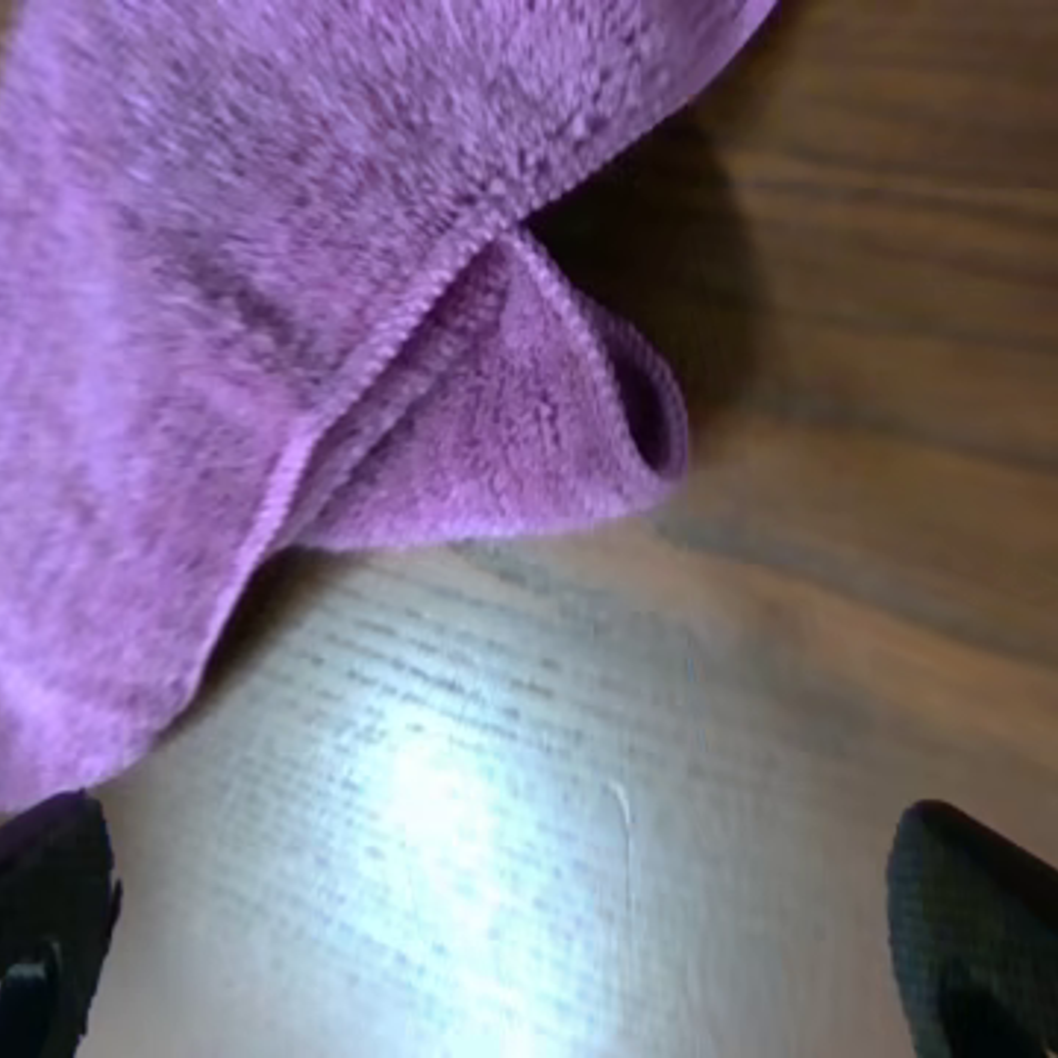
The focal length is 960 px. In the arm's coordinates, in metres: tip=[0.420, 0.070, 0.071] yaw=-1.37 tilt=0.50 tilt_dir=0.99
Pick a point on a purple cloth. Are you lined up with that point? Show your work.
Purple cloth: at (274, 354)
Spot straight below the gripper: (661, 682)
Gap right in the image ≈ -0.049 m
Gap up in the image ≈ 0.056 m
Image right, in the arm's axes = (cos(yaw), sin(yaw)) = (cos(-1.37), sin(-1.37)) = (0.199, -0.980)
Image up, in the arm's axes = (-sin(yaw), cos(yaw)) = (0.980, 0.199)
Move = gap right * image right + gap up * image up = -0.049 * (0.199, -0.980) + 0.056 * (0.980, 0.199) = (0.045, 0.059) m
Goal = tip + move = (0.420, 0.070) + (0.045, 0.059) = (0.465, 0.129) m
Length of the move = sqrt(0.045^2 + 0.059^2) = 0.074 m
Lined up (within 0.02 m)? 0.074 >= 0.02, so no
